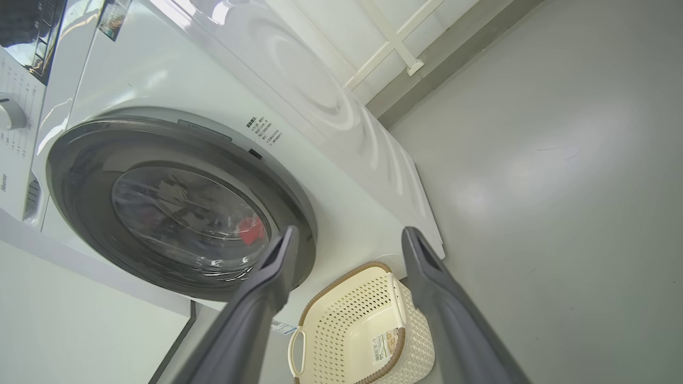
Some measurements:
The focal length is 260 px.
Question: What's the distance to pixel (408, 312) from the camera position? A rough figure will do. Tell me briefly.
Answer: Pixel (408, 312) is at a depth of 19 inches.

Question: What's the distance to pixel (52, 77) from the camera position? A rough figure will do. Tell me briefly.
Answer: Pixel (52, 77) is at a depth of 13 inches.

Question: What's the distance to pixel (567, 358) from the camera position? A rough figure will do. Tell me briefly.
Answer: Pixel (567, 358) is at a depth of 15 inches.

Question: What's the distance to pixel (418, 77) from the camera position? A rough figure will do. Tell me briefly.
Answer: Pixel (418, 77) is at a depth of 44 inches.

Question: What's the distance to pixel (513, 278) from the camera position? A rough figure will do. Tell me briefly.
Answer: Pixel (513, 278) is at a depth of 19 inches.

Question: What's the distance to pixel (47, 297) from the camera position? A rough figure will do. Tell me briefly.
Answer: Pixel (47, 297) is at a depth of 58 inches.

